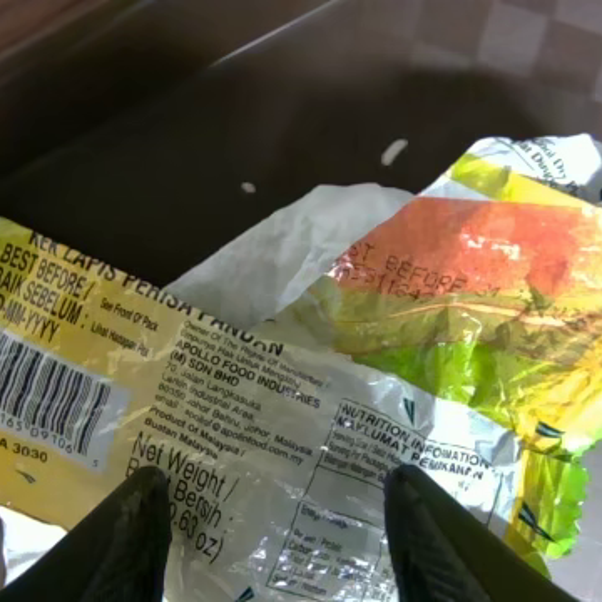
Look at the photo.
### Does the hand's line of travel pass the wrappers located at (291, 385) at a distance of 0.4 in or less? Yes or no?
No.

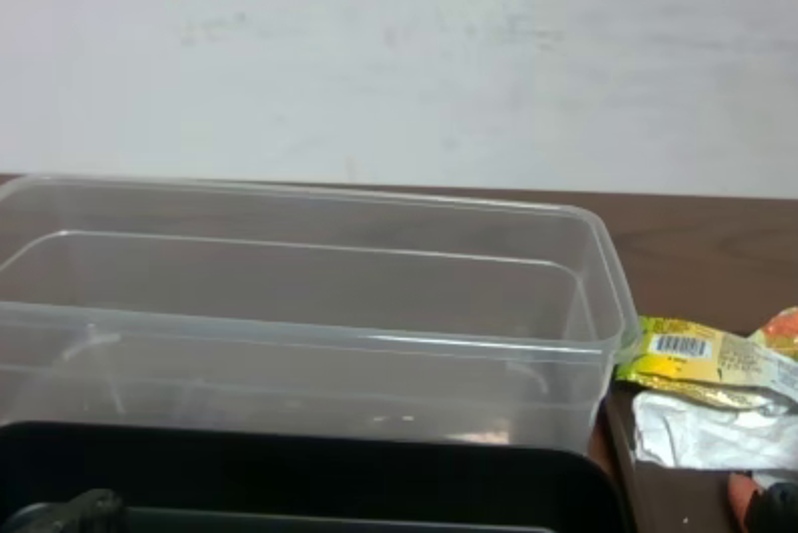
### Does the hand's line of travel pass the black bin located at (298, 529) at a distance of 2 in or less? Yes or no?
No.

